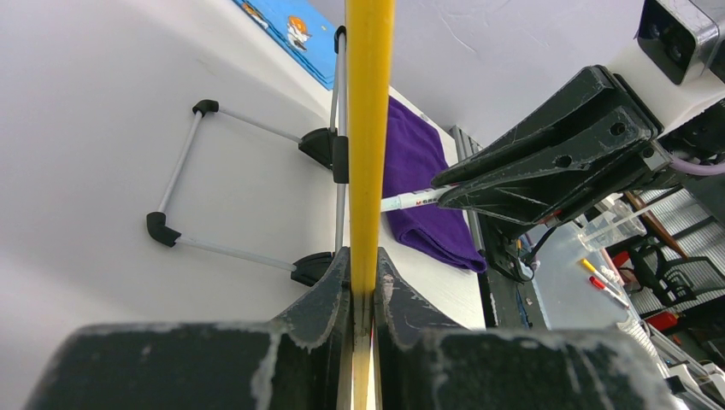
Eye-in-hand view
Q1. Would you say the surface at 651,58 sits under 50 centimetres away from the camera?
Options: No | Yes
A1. Yes

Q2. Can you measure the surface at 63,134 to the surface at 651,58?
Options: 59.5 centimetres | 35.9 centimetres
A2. 35.9 centimetres

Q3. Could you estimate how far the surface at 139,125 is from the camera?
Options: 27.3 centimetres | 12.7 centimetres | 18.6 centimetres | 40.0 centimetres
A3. 27.3 centimetres

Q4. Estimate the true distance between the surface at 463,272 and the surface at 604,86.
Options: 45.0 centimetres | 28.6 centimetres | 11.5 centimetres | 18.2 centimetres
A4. 28.6 centimetres

